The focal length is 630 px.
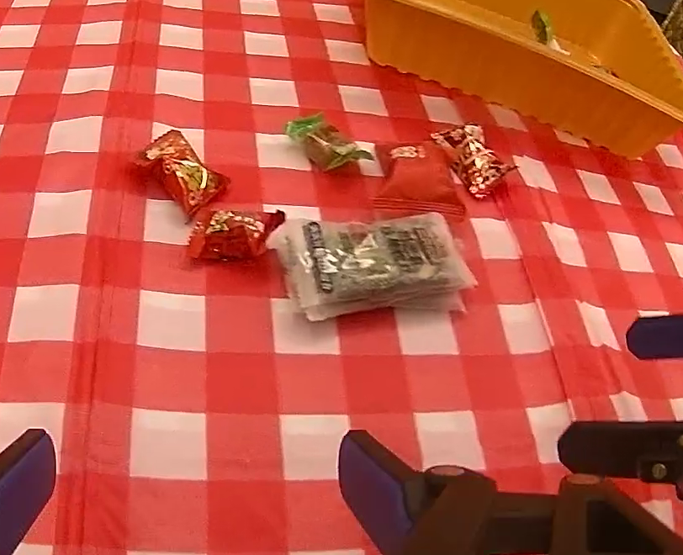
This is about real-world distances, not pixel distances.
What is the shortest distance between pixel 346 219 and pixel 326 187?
0.90 inches

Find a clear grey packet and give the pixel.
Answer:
(375,263)

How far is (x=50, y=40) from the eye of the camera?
1.155 feet

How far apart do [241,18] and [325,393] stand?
287 mm

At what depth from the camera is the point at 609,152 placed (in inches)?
16.88

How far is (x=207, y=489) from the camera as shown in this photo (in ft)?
0.696

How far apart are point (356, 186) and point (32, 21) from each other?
249 mm

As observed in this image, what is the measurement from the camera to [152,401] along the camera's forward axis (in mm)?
227

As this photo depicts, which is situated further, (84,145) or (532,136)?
(532,136)

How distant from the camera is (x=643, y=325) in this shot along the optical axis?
0.246m

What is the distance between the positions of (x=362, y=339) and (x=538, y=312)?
98 mm

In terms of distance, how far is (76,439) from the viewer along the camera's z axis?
20.8 cm

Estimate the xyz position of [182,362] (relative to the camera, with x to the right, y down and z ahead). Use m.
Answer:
(-0.062, 0.034, 0.240)

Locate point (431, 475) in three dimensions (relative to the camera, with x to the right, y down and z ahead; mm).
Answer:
(17, 34, 105)

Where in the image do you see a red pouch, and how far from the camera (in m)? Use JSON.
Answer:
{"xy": [417, 179], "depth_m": 0.311}

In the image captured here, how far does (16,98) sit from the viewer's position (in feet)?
1.024

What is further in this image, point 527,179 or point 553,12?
point 553,12

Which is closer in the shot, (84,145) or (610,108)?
(84,145)

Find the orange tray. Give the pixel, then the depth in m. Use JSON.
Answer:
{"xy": [510, 47], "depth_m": 0.366}

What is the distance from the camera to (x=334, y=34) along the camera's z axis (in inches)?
16.74
